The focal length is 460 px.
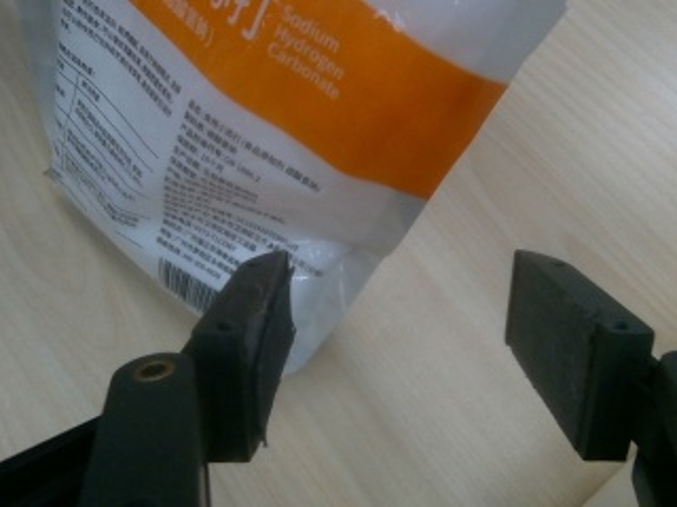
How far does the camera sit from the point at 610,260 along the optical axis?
208 millimetres

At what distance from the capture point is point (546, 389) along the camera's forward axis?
0.268 feet

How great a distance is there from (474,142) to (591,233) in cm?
7.2

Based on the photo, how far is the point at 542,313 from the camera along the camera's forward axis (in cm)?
8.3

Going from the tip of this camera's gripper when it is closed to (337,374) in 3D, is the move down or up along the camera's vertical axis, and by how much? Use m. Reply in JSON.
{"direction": "down", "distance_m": 0.044}

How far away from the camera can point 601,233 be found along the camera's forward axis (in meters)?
0.21

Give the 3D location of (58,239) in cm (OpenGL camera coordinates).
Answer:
(-12.6, 0.6, -21.2)

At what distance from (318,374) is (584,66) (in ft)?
0.73

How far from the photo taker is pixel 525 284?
0.09 metres

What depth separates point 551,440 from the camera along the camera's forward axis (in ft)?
0.59

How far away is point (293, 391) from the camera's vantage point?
7.36 inches

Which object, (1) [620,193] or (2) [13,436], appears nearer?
(2) [13,436]

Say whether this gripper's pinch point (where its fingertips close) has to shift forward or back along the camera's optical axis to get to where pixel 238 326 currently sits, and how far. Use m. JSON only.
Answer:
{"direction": "back", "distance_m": 0.041}

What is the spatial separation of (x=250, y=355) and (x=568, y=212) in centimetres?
19.6

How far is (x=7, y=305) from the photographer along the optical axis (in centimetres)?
20.0

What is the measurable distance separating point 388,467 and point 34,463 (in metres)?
0.14

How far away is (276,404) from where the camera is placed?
7.28 inches

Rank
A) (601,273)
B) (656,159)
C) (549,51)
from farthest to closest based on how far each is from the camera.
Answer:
(549,51) → (656,159) → (601,273)

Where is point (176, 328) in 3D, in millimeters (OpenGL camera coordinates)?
(-68, -32, -196)

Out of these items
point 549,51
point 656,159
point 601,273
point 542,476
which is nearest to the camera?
point 542,476

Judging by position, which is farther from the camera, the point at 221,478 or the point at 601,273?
the point at 601,273

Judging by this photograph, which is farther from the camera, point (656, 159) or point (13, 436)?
point (656, 159)

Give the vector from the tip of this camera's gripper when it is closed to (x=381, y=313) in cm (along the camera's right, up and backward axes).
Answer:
(0.5, -2.0, -8.7)

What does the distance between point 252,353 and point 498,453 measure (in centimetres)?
14.5

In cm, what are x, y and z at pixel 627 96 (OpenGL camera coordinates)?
(15.9, 8.7, -24.4)

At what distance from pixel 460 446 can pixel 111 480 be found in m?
0.16

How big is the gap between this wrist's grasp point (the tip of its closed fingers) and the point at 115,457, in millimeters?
74
